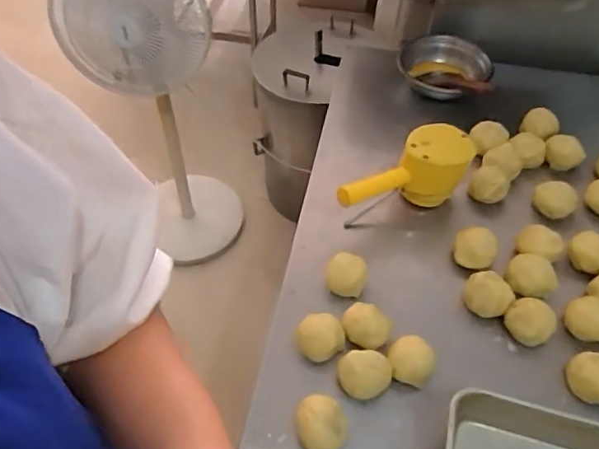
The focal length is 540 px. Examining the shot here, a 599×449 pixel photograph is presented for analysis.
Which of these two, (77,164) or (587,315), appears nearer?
(77,164)

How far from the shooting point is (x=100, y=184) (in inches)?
12.37

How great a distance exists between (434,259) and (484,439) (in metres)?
0.24

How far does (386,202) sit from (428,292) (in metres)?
0.14

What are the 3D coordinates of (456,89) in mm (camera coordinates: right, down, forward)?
(264, -229, 907)

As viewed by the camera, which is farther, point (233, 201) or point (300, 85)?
point (233, 201)

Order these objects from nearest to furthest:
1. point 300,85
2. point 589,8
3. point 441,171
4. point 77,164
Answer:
point 77,164 < point 441,171 < point 589,8 < point 300,85

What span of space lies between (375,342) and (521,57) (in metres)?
0.79

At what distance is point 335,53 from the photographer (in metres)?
1.44

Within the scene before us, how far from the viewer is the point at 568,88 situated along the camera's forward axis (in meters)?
1.02

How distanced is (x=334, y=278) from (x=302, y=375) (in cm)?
12.5

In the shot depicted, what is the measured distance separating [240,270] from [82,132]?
5.297ft

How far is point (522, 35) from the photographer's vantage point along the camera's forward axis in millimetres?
1064

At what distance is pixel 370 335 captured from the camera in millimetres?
640

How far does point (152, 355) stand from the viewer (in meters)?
0.31

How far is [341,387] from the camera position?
2.030ft

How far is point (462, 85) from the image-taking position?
902 mm

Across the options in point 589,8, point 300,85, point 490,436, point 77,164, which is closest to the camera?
point 77,164

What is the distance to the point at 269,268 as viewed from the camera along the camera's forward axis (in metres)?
1.89

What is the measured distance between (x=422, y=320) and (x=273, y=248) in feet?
3.86

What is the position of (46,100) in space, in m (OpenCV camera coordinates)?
(-0.144, -0.070, 0.296)

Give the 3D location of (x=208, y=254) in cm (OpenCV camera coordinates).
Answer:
(-28.5, 9.2, 167.3)
